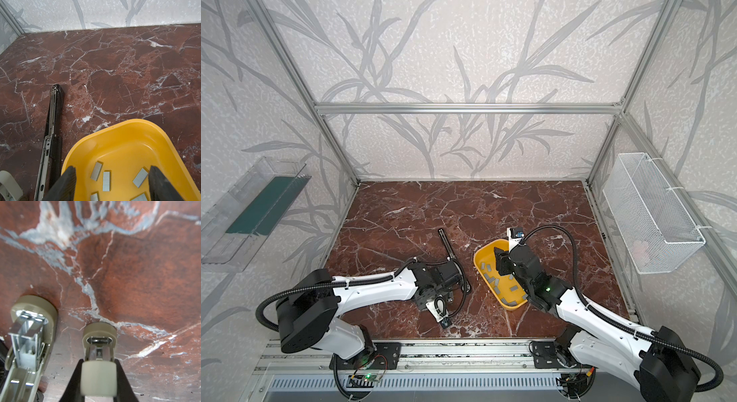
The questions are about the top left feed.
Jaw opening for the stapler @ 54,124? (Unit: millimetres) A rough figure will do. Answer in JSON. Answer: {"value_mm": 37}
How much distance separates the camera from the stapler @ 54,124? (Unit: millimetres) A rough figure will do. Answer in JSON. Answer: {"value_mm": 300}
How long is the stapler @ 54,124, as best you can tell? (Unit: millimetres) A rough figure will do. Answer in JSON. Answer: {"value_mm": 219}
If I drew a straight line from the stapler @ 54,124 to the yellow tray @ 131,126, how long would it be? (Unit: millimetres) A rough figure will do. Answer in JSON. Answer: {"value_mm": 179}
